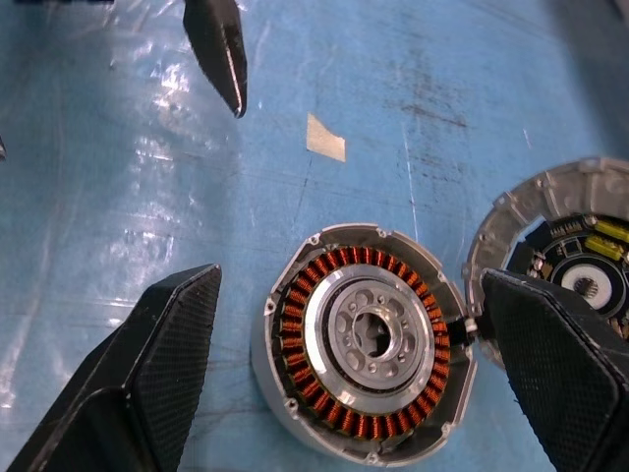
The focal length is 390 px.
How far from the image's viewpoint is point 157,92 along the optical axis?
7.66 inches

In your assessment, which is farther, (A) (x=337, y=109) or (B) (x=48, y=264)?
(A) (x=337, y=109)

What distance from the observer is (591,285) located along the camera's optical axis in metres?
0.139

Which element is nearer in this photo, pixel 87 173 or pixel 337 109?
pixel 87 173

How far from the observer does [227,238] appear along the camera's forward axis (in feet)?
0.568

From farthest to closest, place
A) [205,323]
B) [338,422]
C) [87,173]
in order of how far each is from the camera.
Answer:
1. [87,173]
2. [338,422]
3. [205,323]

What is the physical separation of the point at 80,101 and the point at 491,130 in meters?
0.270

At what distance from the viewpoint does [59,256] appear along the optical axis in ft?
0.479

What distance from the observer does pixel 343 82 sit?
251 millimetres

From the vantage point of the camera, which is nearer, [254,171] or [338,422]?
[338,422]

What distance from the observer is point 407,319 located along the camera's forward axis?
151 mm

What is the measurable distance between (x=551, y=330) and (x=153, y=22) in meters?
0.236

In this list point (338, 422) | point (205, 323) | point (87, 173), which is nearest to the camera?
point (205, 323)

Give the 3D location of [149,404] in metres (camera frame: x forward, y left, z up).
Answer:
(0.062, 0.026, -0.027)

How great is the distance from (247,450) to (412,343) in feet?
0.235

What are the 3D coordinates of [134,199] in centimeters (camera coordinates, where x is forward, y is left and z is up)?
(16.7, 7.6, 1.7)

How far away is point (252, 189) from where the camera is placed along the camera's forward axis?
190 millimetres

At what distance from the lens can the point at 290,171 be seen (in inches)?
8.02

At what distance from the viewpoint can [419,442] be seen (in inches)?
5.38

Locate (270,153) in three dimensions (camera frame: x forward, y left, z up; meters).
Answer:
(0.204, 0.020, 0.044)

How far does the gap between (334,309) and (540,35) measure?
418 millimetres

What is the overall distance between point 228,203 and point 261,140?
4.5 cm

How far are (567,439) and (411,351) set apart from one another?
0.256 feet
